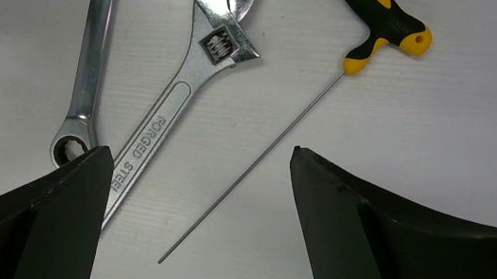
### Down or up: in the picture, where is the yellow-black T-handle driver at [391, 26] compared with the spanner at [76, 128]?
Up.

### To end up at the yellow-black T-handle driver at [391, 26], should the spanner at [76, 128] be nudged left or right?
Right.

